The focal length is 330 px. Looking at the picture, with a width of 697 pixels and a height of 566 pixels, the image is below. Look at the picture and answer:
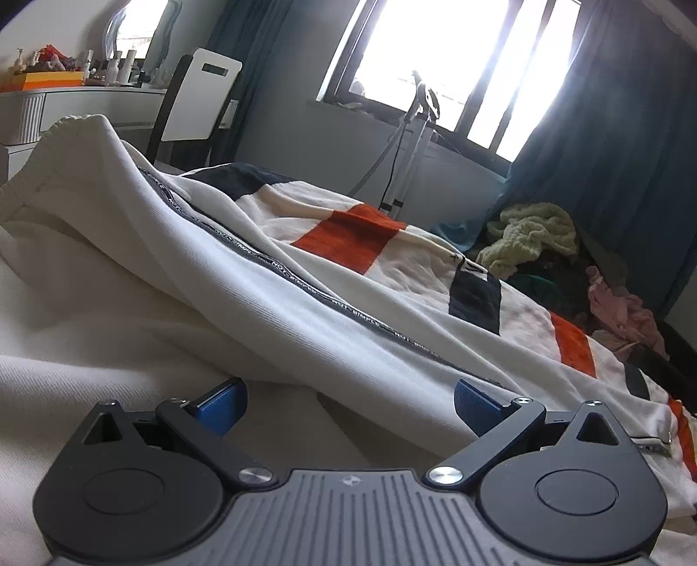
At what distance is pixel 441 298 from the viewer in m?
0.417

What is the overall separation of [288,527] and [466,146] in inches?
71.01

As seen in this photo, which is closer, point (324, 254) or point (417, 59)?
point (324, 254)

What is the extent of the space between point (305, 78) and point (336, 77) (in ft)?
0.579

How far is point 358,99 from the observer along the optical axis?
4.955ft

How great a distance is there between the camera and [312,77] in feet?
4.650

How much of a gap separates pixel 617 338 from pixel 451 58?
163.5cm

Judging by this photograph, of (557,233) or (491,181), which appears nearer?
(557,233)

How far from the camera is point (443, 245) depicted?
53.4 cm

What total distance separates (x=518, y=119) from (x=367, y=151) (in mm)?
872

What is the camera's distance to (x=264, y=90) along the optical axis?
4.798 feet

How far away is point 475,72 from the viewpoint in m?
1.363

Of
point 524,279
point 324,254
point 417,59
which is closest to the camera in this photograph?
point 324,254

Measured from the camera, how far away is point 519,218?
4.251ft

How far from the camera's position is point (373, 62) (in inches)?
56.76

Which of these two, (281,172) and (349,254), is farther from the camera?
(281,172)

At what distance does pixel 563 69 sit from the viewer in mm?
1160

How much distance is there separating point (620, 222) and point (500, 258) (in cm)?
92.0

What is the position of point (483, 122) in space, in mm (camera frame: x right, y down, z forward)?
(684, -983, 1471)

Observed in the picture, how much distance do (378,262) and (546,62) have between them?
6.070ft

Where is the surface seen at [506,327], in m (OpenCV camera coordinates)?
(0.222, 0.038, 0.445)

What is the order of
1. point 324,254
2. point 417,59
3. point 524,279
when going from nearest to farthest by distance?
point 324,254 < point 524,279 < point 417,59

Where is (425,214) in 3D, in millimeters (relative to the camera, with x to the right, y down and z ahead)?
(339, -441, 1565)
